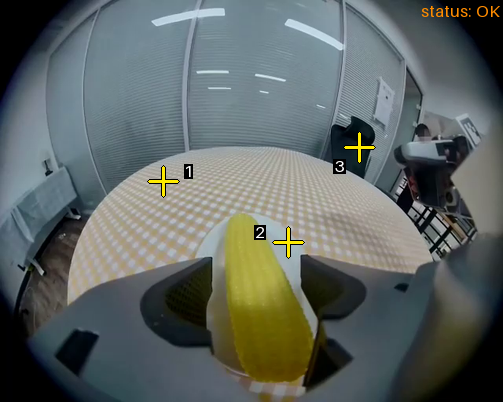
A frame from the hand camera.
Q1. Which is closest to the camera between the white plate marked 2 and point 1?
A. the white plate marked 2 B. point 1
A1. A. the white plate marked 2

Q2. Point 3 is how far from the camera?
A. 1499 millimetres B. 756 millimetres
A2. B. 756 millimetres

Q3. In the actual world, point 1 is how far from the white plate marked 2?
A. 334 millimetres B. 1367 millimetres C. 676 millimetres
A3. A. 334 millimetres

